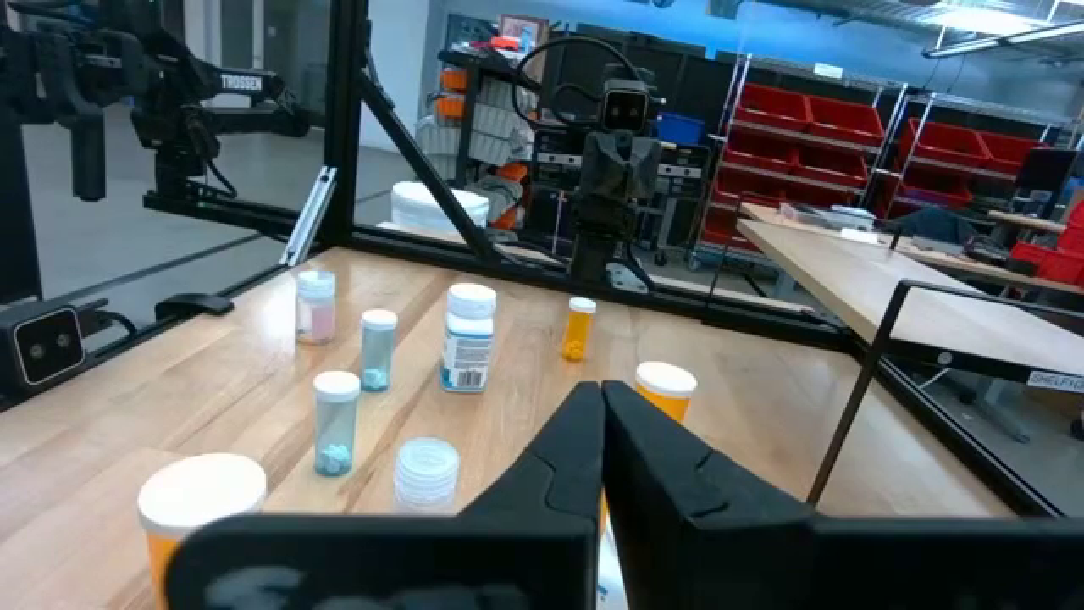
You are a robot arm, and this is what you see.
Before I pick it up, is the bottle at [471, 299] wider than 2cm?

Yes

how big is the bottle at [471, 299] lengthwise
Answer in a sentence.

The estimated length of the bottle at [471, 299] is 9cm.

